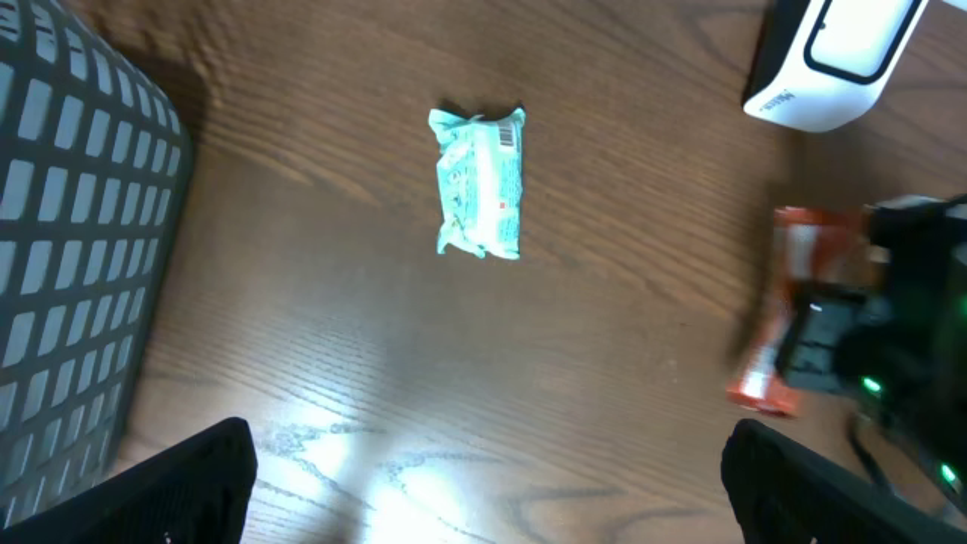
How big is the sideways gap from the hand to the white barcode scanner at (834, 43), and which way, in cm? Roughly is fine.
27 centimetres right.

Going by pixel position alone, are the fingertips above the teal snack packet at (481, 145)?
No.

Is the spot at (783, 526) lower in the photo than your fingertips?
Yes.

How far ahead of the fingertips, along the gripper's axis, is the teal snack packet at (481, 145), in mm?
317 millimetres.

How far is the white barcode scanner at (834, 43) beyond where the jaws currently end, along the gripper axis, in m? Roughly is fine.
0.34 metres.

